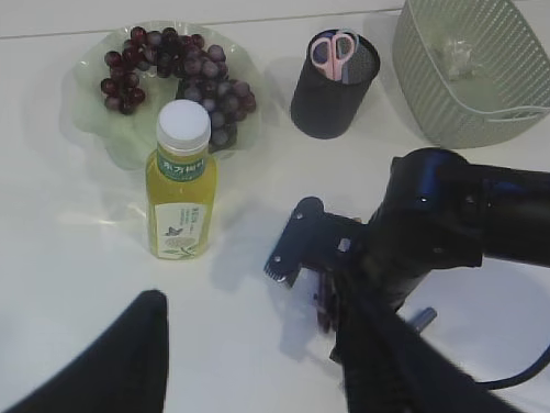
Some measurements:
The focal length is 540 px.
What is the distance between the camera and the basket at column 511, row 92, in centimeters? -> 71.5 cm
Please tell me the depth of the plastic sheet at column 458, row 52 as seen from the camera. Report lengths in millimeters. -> 713 mm
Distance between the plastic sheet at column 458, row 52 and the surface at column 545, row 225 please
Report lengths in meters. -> 0.443 m
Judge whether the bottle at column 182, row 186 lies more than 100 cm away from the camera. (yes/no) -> no
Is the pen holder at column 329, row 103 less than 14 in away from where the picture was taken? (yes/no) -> no
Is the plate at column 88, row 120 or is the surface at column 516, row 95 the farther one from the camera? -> the surface at column 516, row 95
